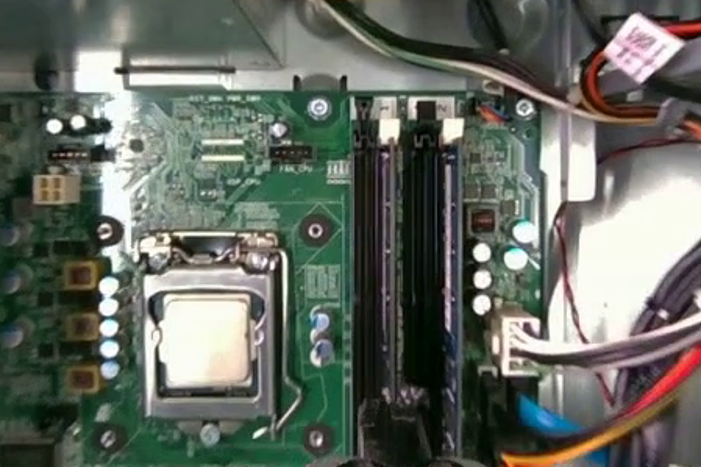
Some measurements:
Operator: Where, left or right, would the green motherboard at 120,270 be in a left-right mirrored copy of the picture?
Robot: right
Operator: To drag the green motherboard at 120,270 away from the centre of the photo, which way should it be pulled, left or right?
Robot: left
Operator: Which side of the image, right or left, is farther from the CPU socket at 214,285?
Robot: right
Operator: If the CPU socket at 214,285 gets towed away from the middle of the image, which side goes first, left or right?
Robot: left
